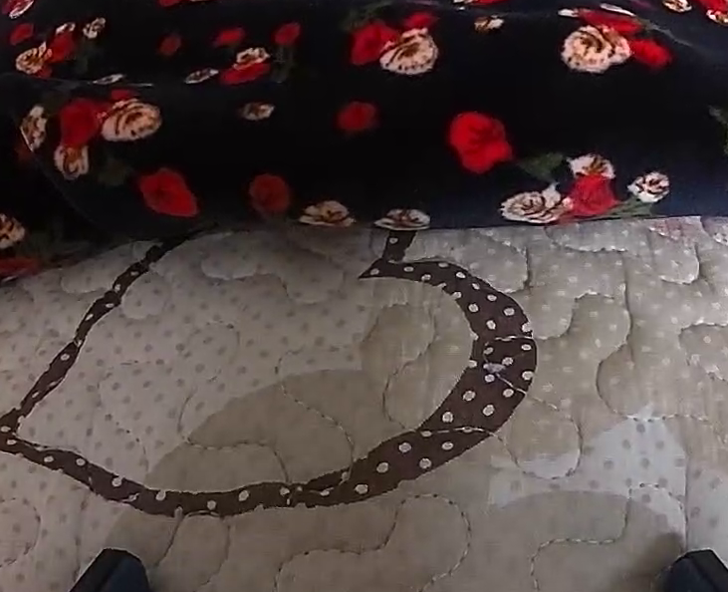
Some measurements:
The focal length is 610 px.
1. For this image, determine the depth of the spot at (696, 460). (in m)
About 0.108m
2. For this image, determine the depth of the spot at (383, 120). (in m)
About 0.132m
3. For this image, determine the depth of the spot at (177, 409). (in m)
About 0.132m
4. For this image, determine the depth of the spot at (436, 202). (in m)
About 0.137m
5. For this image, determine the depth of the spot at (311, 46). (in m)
About 0.149m
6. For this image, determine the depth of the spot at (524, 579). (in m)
About 0.099m
